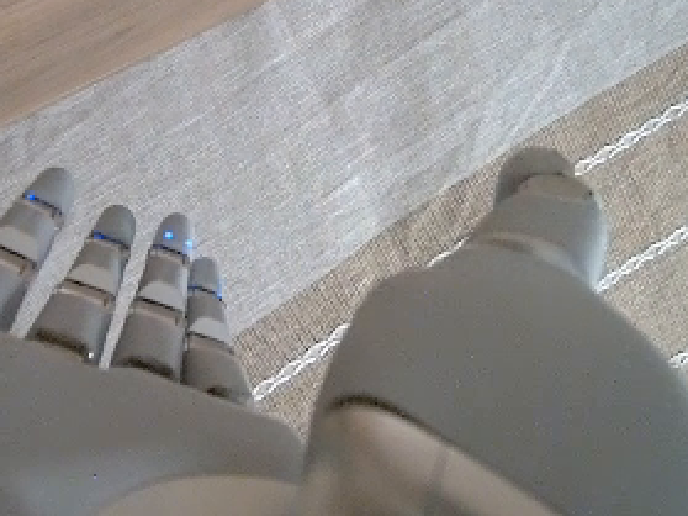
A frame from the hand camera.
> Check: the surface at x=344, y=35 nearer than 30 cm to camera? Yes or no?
No
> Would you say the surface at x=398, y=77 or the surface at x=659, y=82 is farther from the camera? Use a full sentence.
In terms of distance to the camera, between the surface at x=398, y=77 and the surface at x=659, y=82 the larger belongs to the surface at x=659, y=82.
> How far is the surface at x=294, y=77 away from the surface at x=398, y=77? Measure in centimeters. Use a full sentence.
The distance separating the surface at x=294, y=77 and the surface at x=398, y=77 is roughly 10.4 cm.
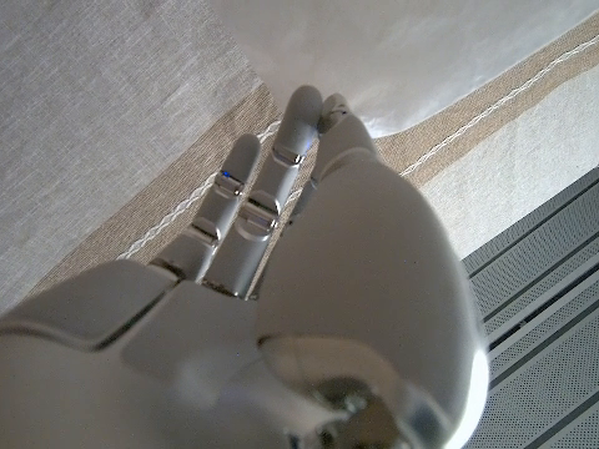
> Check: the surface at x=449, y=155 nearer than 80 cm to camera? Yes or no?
Yes
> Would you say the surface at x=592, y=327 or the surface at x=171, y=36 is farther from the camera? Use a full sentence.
In terms of distance to the camera, between the surface at x=592, y=327 and the surface at x=171, y=36 the larger belongs to the surface at x=592, y=327.
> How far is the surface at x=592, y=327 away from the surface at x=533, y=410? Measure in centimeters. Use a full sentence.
The distance separating the surface at x=592, y=327 and the surface at x=533, y=410 is roughly 39.0 cm.
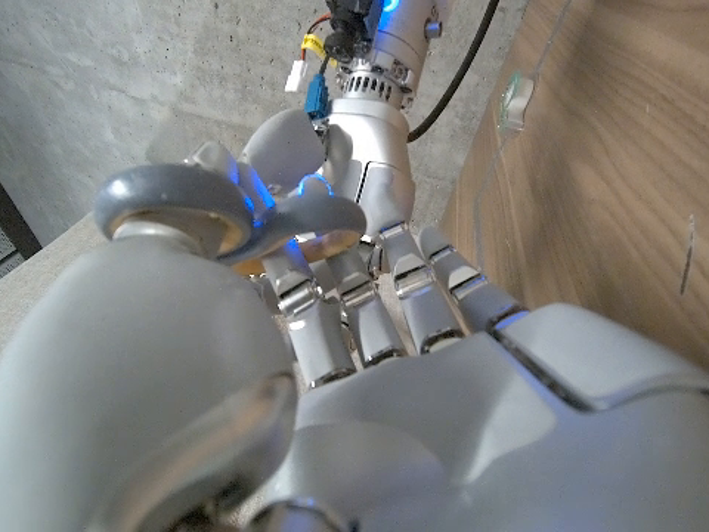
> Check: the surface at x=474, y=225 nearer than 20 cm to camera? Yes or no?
No
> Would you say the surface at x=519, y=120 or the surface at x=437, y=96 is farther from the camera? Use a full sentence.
In terms of distance to the camera, between the surface at x=519, y=120 and the surface at x=437, y=96 the larger belongs to the surface at x=437, y=96.
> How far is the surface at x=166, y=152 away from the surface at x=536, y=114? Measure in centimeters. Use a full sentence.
The distance separating the surface at x=166, y=152 and the surface at x=536, y=114 is roughly 91.9 cm.
